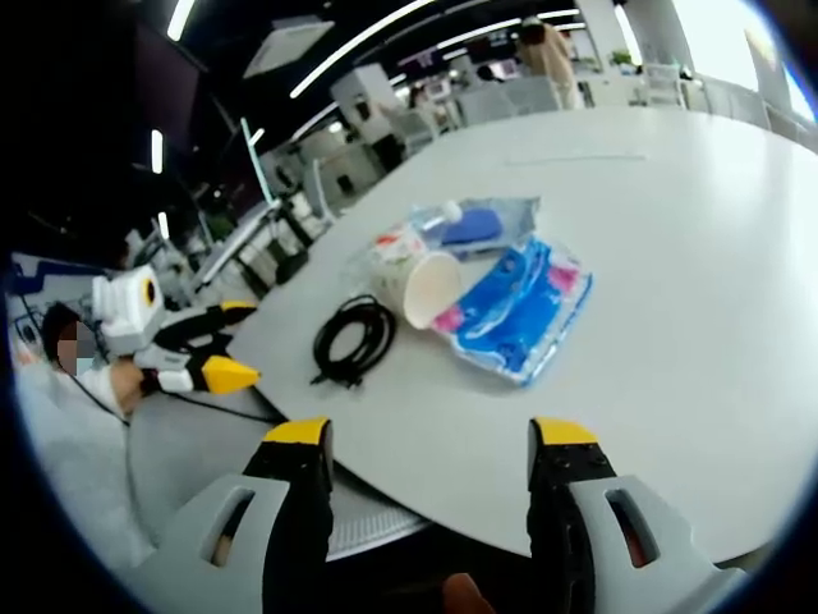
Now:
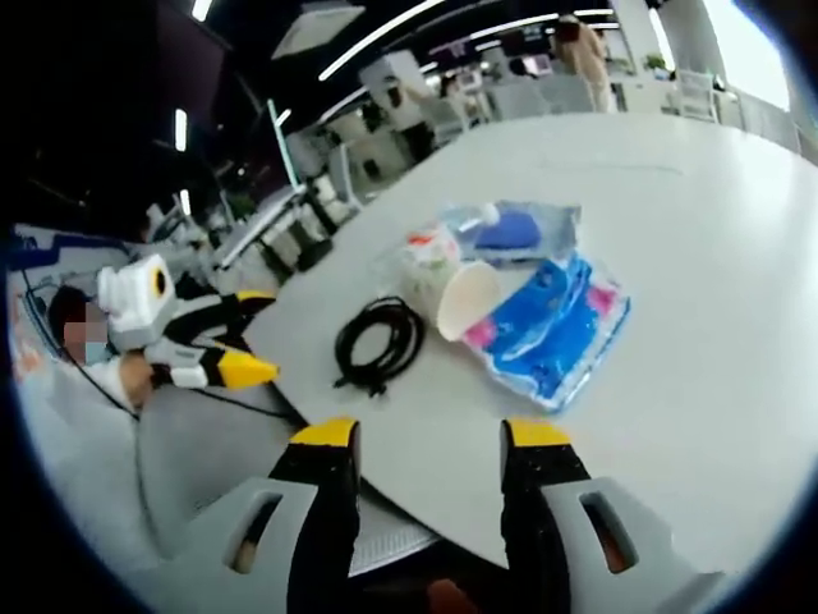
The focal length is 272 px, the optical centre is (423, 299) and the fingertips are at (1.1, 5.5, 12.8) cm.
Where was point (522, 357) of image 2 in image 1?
[486, 335]
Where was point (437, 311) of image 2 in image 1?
[403, 301]
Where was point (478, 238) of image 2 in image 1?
[443, 235]
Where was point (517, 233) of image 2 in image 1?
[479, 227]
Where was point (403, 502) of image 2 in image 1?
[384, 487]
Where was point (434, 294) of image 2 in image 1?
[399, 286]
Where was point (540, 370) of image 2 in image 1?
[506, 347]
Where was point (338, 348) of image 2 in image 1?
[315, 348]
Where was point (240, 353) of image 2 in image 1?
[224, 359]
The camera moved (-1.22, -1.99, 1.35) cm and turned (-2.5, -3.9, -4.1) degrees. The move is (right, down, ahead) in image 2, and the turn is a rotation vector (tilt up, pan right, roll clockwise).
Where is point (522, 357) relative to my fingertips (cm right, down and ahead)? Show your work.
Same point in image 1: (486, 335)
Lens distortion: too large to triangulate
Estimated depth ≈ 18.5 cm
Right of the camera ≈ 7.2 cm
Down from the camera ≈ 4.2 cm
From the fingertips = (right, down, depth) - fingertips = (7.2, 4.2, 18.5) - (1.1, 5.5, 12.8) = (6.1, -1.3, 5.7) cm
Between the fingers? no
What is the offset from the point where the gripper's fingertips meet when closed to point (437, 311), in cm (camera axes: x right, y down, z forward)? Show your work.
Same point in image 1: (403, 301)
Lens distortion: small
With the camera's turn undone = (403, 301) rotated by (2.5, 3.9, 4.1) degrees = (422, 288)
Parallax in y = 288 - 311 = -23 px
Pixels from centre = 288 - 299 = -11 px
Depth = (focal length × move down - pixels from centre × move ahead) / parallax = (272 × (-1.99) - (-11) × 1.35) / (-23) = (-541.28 - (-14.85)) / (-23) = -526.43 / (-23) = 22.9 cm
Right of the camera = (x - centre x) × depth / focal length = (437 - 423) × 22.9 / 272 = 1.2 cm
Down from the camera = (y - centre y) × depth / focal length = (311 - 299) × 22.9 / 272 = 1.0 cm
From the fingertips = (right, down, depth) - fingertips = (1.2, 1.0, 22.9) - (1.1, 5.5, 12.8) = (0.1, -4.5, 10.1) cm
Between the fingers? no
